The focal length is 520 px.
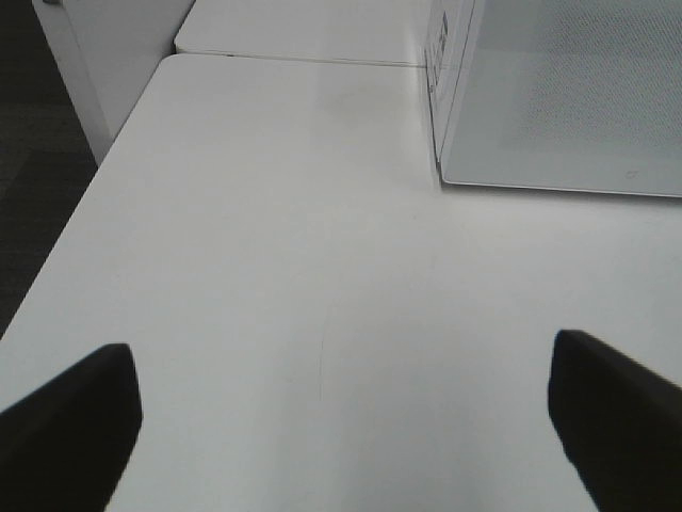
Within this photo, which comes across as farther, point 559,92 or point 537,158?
point 537,158

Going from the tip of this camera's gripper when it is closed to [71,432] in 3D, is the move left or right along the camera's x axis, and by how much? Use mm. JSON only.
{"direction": "left", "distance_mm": 47}

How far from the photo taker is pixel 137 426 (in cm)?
12.1

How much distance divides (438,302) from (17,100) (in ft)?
6.683

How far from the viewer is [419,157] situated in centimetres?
57.2

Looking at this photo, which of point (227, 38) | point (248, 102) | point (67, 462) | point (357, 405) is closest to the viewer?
point (67, 462)

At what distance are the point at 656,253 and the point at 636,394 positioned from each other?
0.464 metres

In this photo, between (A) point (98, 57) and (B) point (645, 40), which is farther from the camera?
(A) point (98, 57)

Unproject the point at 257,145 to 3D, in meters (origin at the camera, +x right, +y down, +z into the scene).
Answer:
(-0.090, -0.096, 0.578)

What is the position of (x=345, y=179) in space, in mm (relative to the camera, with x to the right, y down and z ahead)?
(7, -55, 544)

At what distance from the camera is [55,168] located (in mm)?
1693

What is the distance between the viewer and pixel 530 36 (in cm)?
40.4

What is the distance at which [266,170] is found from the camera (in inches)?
21.68

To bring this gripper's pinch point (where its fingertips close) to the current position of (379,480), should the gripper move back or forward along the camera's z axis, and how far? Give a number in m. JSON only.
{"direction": "forward", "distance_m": 0.221}

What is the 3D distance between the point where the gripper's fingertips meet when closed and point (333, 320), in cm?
30.6

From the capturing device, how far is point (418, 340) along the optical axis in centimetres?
41.5

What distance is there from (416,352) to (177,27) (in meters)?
0.581

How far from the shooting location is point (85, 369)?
0.336 feet

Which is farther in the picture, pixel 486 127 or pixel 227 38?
pixel 227 38

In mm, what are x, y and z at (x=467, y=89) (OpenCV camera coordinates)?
(109, -122, 448)

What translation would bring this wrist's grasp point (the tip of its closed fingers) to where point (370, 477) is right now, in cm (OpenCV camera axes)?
(2.0, 12.6, 22.2)

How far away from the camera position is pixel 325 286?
448 mm

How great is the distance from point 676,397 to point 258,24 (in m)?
0.775

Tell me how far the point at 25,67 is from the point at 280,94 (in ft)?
6.315

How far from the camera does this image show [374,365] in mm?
398

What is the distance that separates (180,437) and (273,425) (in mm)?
62

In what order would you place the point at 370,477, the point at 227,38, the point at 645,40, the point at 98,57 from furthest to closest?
the point at 227,38 > the point at 98,57 > the point at 645,40 > the point at 370,477
